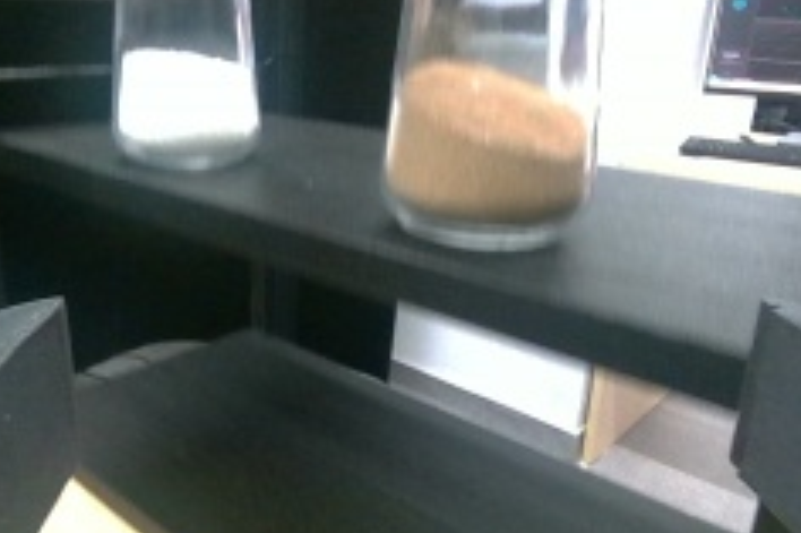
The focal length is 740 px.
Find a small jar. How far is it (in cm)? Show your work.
Position in the image: (497, 62)
Edges: (400, 55), (596, 63)
Span in the image = √((596 - 400)² + (63 - 55)²) = 196 px
True span ≈ 6.0 cm
Depth = focal length · true span / span in the image = 740 · 6.0 / 196 = 22.7 cm
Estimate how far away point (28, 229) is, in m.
1.293
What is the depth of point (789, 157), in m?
1.419
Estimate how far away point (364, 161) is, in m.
0.368
